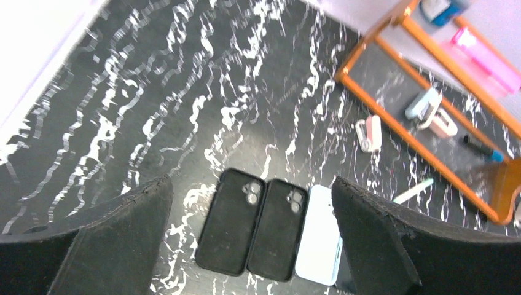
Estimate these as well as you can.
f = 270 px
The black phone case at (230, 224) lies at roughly 40 cm from the camera.
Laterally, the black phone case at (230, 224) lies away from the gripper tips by 4 cm to the left.
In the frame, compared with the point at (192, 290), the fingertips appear higher.
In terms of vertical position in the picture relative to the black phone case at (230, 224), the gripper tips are further up.
